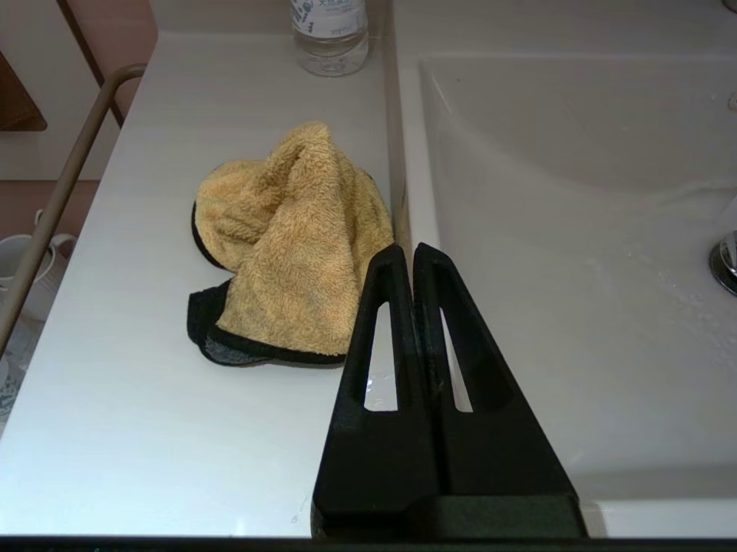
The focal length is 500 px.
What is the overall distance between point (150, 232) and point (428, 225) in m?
0.201

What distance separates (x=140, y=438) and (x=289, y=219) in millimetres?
143

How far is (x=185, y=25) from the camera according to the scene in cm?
50.3

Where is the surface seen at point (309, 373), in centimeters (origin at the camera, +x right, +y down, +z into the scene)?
(-3.4, 5.8, 29.4)

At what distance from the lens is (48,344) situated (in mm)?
300

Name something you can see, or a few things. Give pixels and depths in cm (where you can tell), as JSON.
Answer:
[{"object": "sink basin", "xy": [601, 306], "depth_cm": 38.4}, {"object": "mustard-yellow towel", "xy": [292, 245], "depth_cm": 26.8}, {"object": "grab rail", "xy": [26, 269]}, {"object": "off-white counter", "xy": [126, 415], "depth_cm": 27.5}]

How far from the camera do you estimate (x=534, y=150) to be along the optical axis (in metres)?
0.447

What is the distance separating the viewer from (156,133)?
0.418 metres

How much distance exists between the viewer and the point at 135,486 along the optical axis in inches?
9.90

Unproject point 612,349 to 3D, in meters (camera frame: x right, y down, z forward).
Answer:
(0.175, 0.053, 0.360)

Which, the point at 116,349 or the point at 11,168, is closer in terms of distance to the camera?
the point at 116,349

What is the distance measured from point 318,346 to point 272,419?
4.9cm

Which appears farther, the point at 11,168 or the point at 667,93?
the point at 11,168

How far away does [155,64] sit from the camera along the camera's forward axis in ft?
1.569

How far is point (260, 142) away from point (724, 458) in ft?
1.307

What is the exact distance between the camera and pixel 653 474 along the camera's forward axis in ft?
0.967

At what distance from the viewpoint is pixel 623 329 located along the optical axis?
37.2 centimetres

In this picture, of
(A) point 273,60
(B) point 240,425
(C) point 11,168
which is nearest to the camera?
(B) point 240,425
